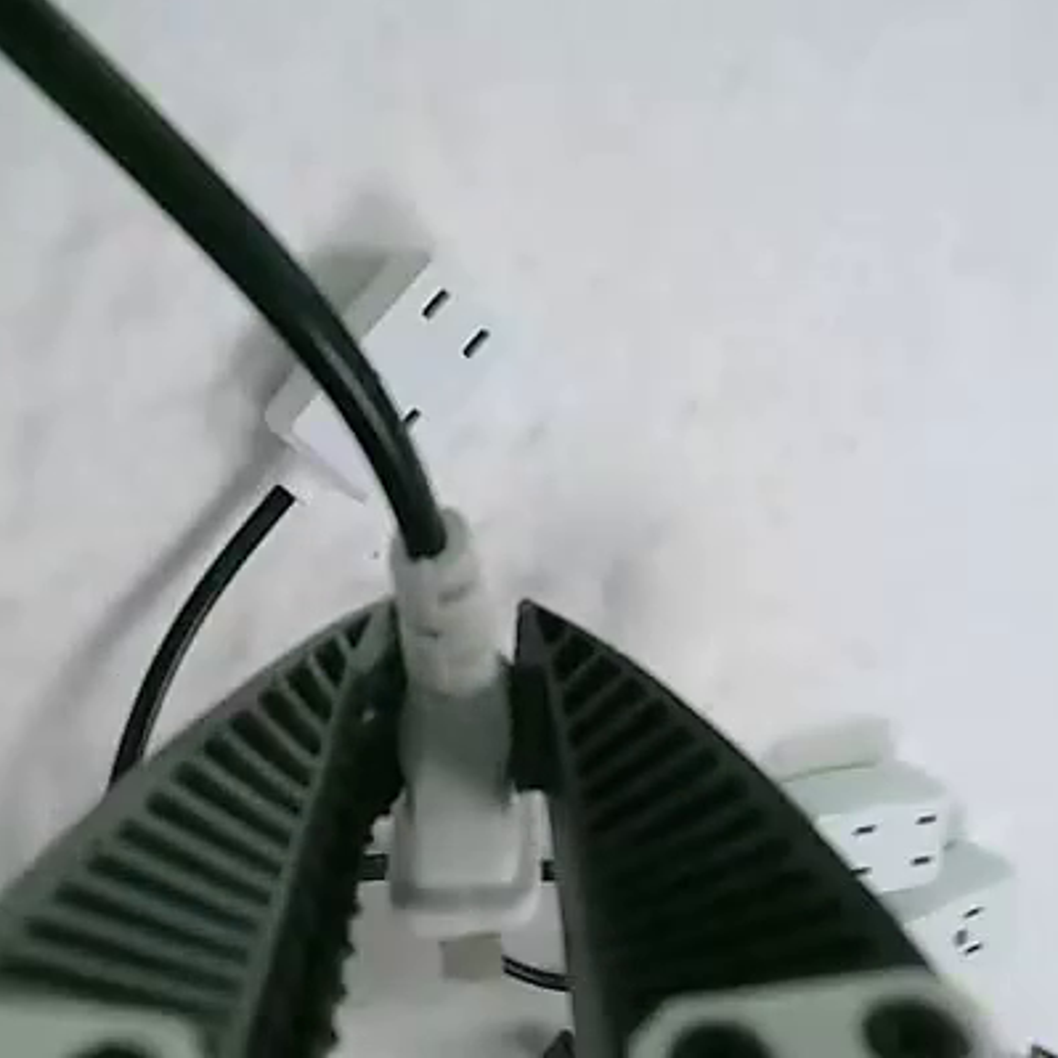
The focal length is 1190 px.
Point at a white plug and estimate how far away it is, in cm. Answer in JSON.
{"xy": [886, 818], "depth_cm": 33.0}
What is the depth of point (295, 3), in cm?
25.4
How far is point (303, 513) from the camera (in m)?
0.264
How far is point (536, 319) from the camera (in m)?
0.287
